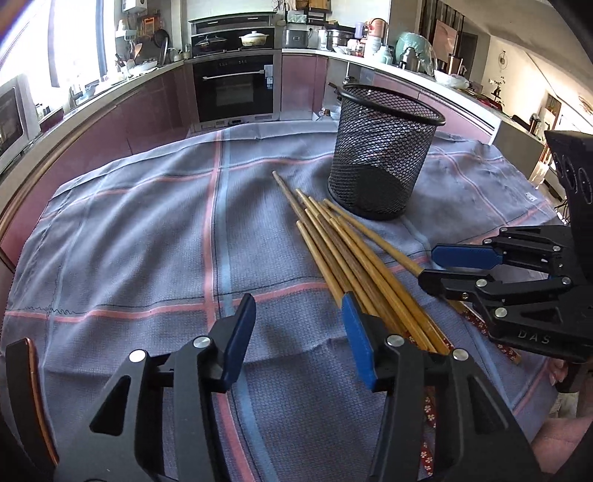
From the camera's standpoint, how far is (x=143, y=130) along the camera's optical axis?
2.801 ft

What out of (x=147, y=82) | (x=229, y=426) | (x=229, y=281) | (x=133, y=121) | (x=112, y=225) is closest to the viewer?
(x=229, y=426)

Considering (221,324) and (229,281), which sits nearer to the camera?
(221,324)

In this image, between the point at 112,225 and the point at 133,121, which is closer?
the point at 112,225

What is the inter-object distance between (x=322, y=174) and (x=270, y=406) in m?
0.203

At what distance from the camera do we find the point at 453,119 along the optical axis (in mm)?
618

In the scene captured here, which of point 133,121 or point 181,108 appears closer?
point 133,121

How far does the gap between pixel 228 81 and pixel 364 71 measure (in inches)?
50.15

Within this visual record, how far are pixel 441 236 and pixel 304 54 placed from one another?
2268 mm

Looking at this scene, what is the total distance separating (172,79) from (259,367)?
1.980m

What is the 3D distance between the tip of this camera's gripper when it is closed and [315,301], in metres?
0.013

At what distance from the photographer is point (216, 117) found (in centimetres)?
195.7

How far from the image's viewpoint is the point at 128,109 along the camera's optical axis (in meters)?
0.656

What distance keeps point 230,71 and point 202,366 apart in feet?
7.577

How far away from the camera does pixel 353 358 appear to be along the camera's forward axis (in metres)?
0.114

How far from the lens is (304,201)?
195 mm

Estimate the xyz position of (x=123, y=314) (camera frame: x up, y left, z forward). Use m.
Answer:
(-0.050, 0.118, 0.114)

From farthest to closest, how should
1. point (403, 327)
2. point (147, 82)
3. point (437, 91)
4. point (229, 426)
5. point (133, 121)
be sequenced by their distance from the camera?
point (147, 82) > point (133, 121) > point (437, 91) > point (403, 327) > point (229, 426)

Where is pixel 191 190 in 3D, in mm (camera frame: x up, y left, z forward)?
(48, 103, 198)

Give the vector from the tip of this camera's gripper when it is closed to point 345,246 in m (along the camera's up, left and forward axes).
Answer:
(0.030, -0.035, 0.034)

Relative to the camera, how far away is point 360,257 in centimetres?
15.3

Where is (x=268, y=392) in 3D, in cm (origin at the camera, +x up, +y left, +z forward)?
(-7.9, 1.5, 9.9)

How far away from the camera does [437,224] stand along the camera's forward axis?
191 millimetres

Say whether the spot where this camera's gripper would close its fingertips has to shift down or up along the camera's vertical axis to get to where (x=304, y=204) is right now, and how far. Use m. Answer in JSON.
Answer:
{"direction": "up", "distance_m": 0.065}

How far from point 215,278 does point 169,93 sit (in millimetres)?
1753

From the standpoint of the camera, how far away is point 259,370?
0.106 m

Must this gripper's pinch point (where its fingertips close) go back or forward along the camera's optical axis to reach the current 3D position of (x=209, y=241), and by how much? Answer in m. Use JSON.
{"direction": "forward", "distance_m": 0.030}
